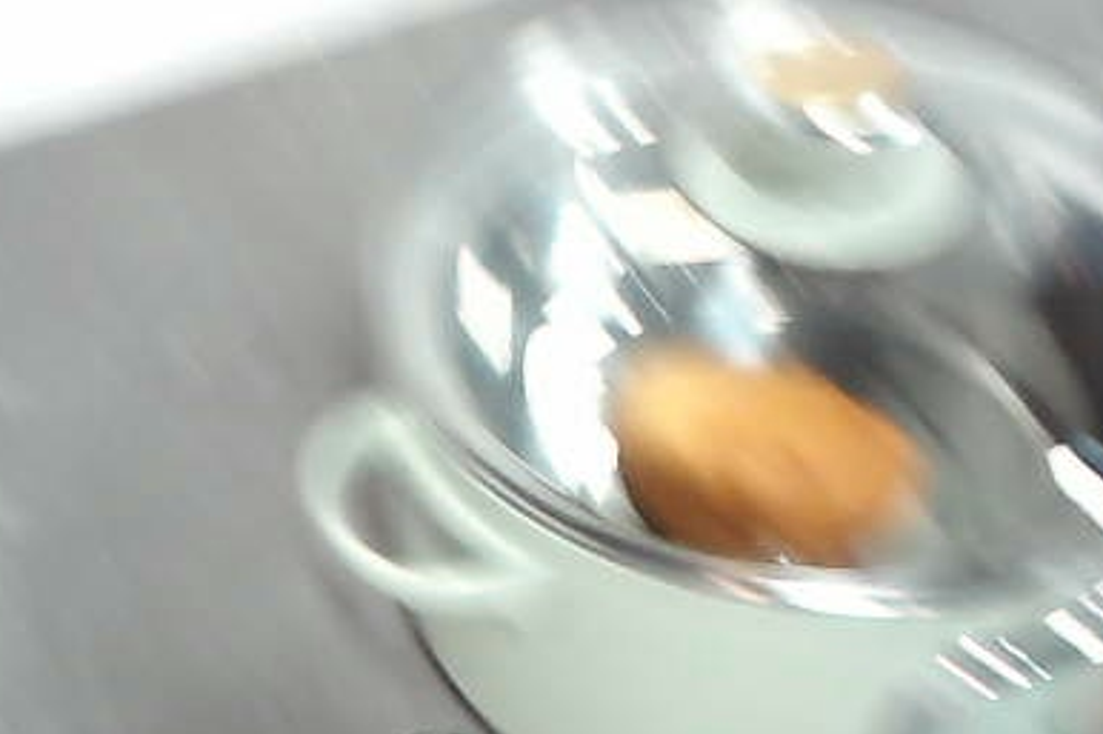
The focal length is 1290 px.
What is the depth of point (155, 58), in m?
0.729
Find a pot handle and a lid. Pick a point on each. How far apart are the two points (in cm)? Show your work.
Pot handle: pixel (367, 438), depth ≈ 36.5 cm
Lid: pixel (761, 172), depth ≈ 32.2 cm
Offset across the image ≈ 11.8 cm
Depth offset = 36.5 - 32.2 = 4.3 cm
Distance = √(offset across the image² + depth offset²) = √(11.8² + 4.3²) = 12.6 cm
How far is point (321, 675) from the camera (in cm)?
46.0
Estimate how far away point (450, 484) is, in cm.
34.0
